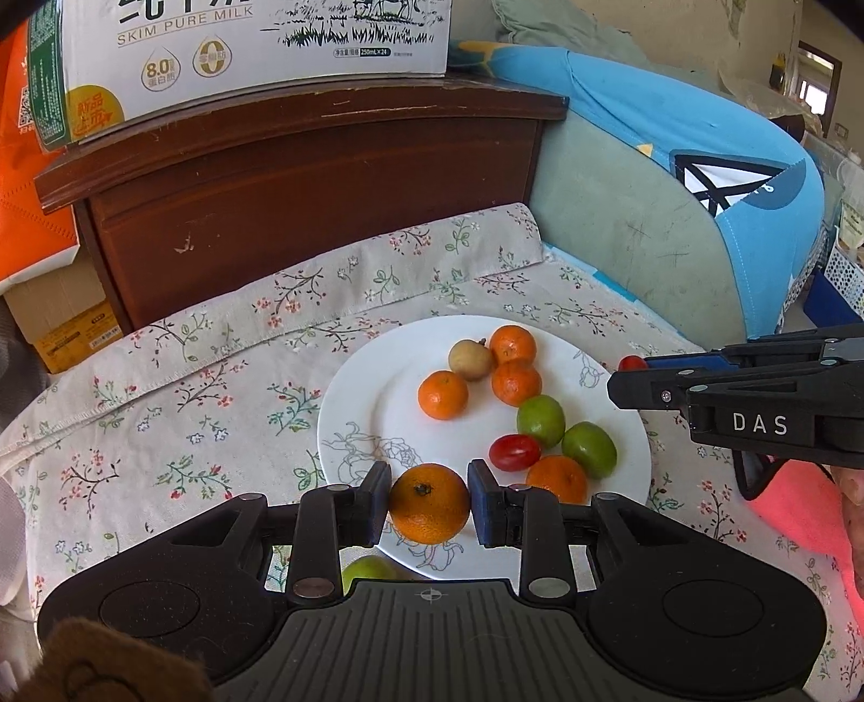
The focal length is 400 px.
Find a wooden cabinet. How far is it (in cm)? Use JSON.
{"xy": [324, 179], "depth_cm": 28.6}
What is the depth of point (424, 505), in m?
0.137
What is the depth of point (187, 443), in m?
0.223
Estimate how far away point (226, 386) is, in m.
0.261
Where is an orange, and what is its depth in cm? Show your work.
Pixel: (430, 504)
Edge pixels: (429, 463), (429, 545)
Size in the image = 545 - 463 = 82 px
Physical size ~ 3.0 cm
Depth = focal length * physical size / size in the image = 400 * 3.0 / 82 = 14.6 cm
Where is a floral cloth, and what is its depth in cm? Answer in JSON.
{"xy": [179, 389], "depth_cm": 25.5}
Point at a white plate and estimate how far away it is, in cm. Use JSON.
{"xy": [378, 395], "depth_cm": 25.4}
